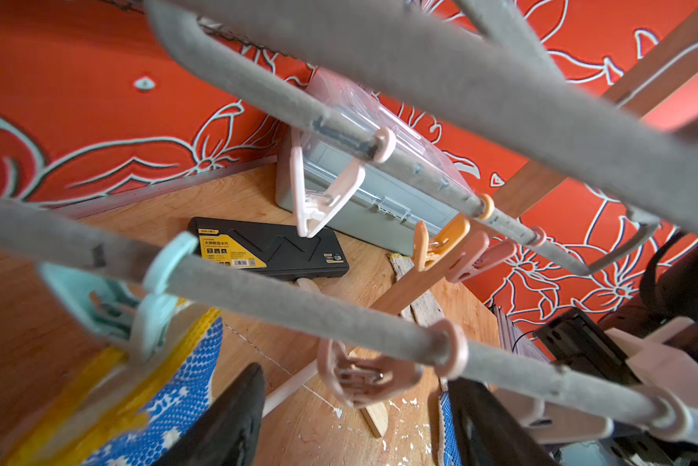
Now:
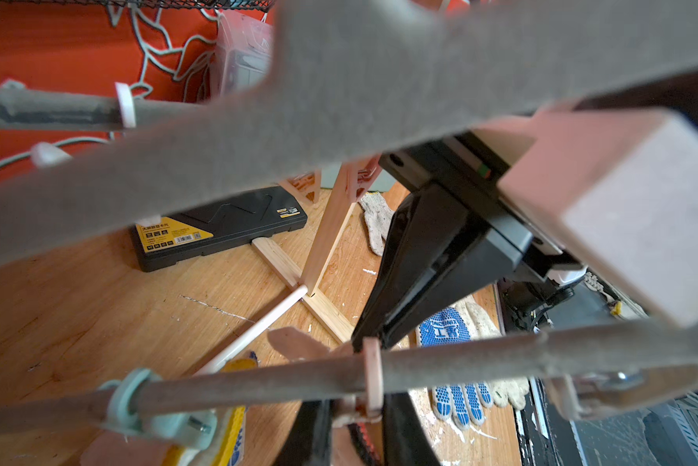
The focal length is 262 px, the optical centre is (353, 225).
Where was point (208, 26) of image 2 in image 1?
[304, 73]
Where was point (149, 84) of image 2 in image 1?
[242, 107]
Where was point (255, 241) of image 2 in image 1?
[300, 281]
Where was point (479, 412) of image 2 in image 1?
out of view
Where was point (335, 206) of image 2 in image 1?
[415, 280]
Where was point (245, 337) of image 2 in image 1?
[284, 390]
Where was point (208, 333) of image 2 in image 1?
hidden
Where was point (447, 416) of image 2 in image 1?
out of view
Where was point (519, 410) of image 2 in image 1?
out of view
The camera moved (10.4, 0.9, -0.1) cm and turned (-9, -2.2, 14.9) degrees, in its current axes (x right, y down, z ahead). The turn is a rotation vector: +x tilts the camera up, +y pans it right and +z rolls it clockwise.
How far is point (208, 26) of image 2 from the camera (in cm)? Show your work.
Same point in image 1: (304, 73)
Lens distortion: small, but non-square pixels can throw off triangulation
Depth by eye ≈ 45.6 cm
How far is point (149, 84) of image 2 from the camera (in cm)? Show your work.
Same point in image 1: (242, 107)
Lens distortion: small, but non-square pixels can throw off triangulation
Depth by eye ≈ 40.7 cm
